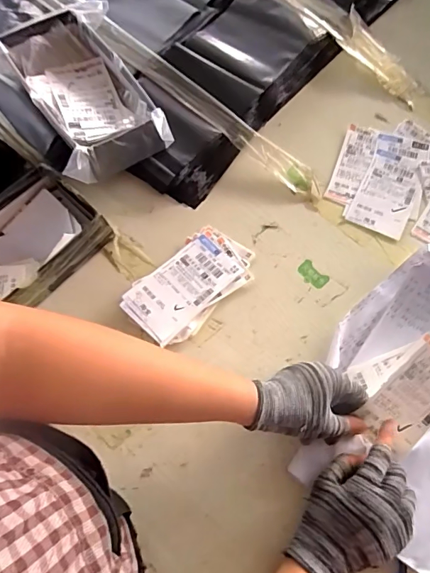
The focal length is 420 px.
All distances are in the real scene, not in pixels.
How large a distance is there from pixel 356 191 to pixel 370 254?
93 millimetres

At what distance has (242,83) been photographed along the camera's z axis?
597mm

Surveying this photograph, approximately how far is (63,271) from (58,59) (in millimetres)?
291

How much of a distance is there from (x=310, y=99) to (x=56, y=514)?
59.1 centimetres

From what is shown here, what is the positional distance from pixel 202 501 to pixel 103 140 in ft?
1.378

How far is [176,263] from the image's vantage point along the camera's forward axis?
538 mm

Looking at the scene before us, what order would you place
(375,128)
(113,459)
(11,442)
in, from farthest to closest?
(375,128), (113,459), (11,442)

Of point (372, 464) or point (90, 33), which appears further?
point (90, 33)

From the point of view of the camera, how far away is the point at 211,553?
0.420m

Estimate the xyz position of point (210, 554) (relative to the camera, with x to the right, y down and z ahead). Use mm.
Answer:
(-1, 267, 420)

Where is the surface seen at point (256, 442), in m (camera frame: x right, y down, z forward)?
(0.048, 0.167, 0.446)

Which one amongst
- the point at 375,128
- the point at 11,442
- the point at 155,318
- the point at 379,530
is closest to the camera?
the point at 11,442

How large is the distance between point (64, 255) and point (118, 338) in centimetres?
19.6

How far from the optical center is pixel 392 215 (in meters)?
0.523

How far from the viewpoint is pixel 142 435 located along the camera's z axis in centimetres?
47.0

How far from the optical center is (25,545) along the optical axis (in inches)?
9.57

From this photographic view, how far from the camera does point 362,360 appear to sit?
463mm

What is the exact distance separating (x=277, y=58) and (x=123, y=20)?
23.7 centimetres

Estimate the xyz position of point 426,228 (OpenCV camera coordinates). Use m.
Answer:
(0.277, -0.075, 0.510)

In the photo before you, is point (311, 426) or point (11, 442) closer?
point (11, 442)

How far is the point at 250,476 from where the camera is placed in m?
0.438

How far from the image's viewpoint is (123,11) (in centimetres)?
66.1

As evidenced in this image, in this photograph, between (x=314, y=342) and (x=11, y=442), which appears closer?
(x=11, y=442)
